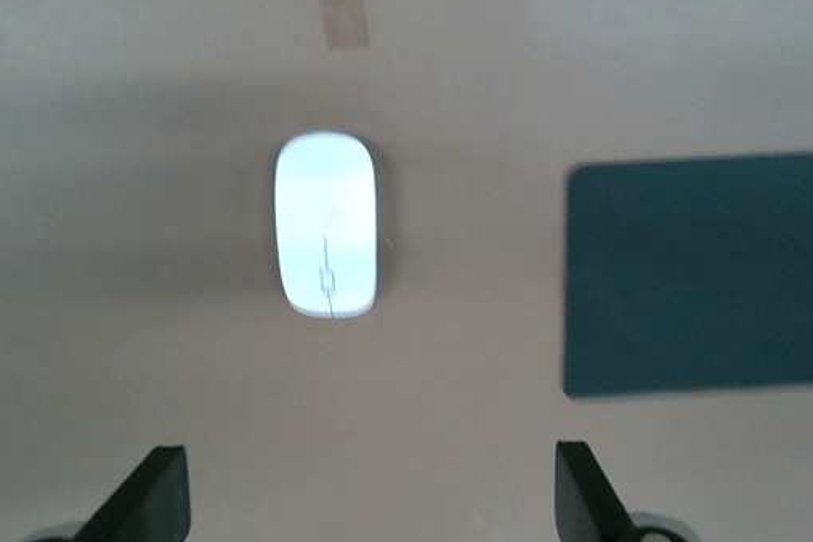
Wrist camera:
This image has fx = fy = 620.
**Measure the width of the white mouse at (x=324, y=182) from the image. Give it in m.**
0.059 m

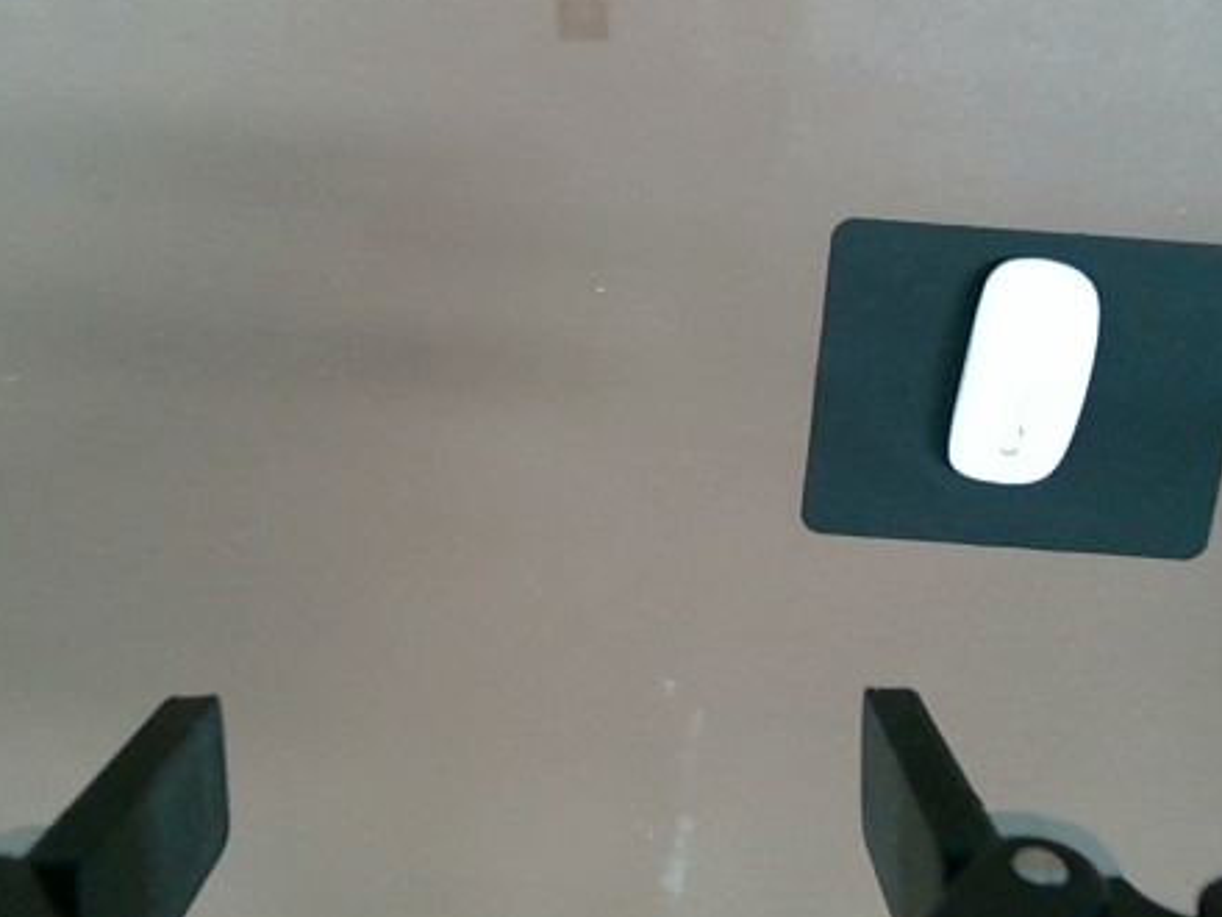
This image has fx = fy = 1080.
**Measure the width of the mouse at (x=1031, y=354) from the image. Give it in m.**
0.060 m

